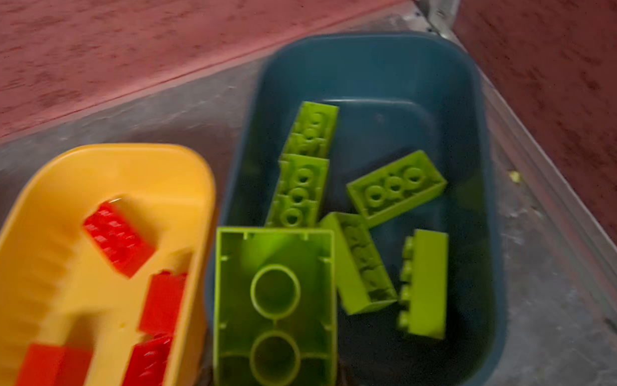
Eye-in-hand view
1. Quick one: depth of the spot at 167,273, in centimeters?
Depth: 24.1 cm.
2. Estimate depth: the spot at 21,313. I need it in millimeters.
It's roughly 234 mm from the lens.
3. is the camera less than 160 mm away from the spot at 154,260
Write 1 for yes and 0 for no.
0
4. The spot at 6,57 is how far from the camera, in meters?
Estimated at 0.317 m.
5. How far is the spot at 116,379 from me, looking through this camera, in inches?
The spot at 116,379 sits about 9.3 in away.
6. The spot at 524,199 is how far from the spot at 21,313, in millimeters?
Estimated: 401 mm.
